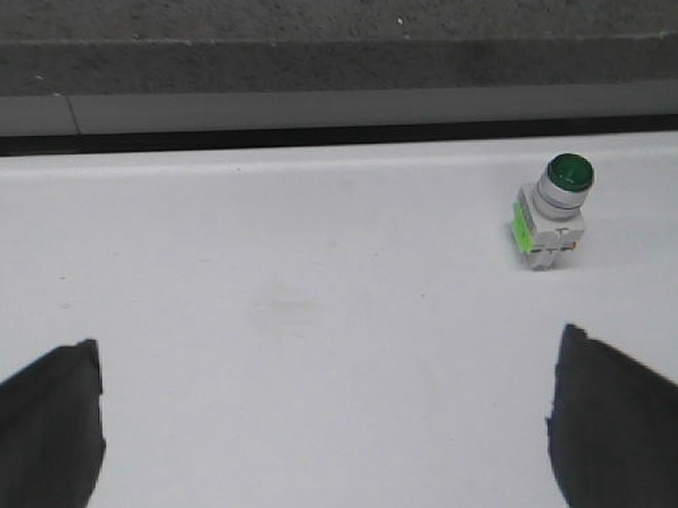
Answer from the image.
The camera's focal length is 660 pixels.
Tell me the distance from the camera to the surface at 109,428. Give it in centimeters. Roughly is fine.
34 centimeters
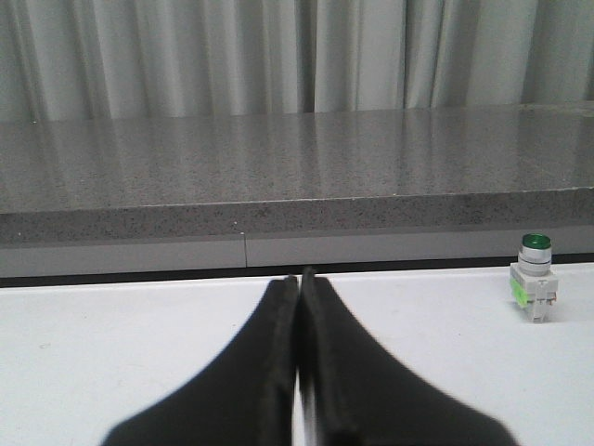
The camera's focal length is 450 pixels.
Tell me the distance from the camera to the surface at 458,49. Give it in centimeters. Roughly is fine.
109 centimeters
